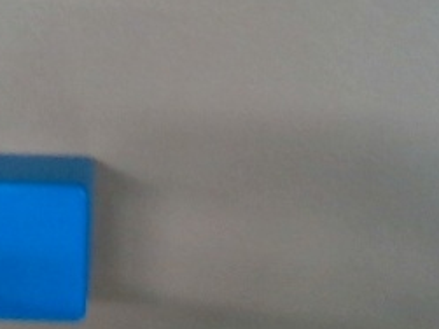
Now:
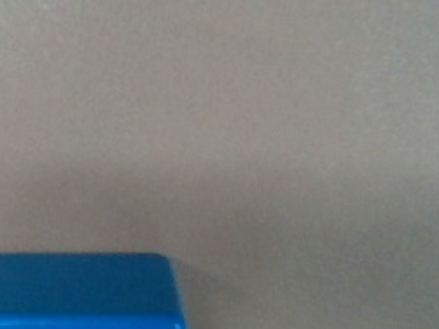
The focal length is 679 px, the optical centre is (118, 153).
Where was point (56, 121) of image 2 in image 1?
[28, 67]
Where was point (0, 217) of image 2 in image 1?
out of view
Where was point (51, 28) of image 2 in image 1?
[21, 6]
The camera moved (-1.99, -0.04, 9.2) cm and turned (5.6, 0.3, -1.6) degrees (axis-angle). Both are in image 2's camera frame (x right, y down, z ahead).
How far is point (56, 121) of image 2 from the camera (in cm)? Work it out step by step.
Same point in image 1: (28, 67)
Lens distortion: small
Without the rotation = (28, 67) rotated by (-5.6, -0.3, 1.6) degrees = (27, 131)
Parallax in x = 27 − 56 = -29 px
Pixels from centre = 27 − 118 = -91 px
Depth = (focal length × move right − pixels from centre × move ahead) ÷ parallax = (679 × (-1.99) − (-91) × 9.2) ÷ (-29) = (-1351.21 − (-837.2)) ÷ (-29) = -514.01 ÷ (-29) = 17.7 cm
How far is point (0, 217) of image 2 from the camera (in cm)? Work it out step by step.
Same point in image 1: out of view, so can't triangulate
Estimated depth ≈ 17.1 cm
